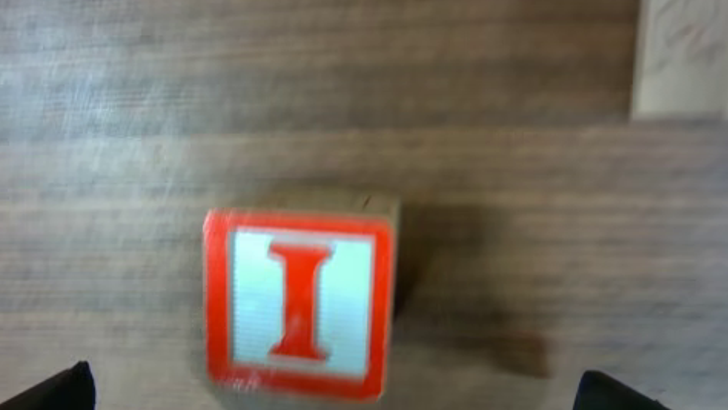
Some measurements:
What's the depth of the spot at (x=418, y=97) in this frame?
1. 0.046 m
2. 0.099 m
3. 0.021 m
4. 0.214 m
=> 2
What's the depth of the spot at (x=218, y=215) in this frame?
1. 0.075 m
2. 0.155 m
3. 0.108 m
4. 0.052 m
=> 1
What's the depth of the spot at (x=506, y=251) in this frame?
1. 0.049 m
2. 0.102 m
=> 2
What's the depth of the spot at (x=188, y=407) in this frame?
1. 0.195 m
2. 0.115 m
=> 2
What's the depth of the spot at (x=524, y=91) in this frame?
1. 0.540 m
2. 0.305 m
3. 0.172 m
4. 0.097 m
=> 4
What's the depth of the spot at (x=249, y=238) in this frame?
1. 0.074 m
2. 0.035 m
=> 1
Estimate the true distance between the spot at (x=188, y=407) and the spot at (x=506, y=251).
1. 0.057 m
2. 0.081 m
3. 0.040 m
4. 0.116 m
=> 2
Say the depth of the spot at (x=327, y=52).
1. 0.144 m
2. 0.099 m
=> 2
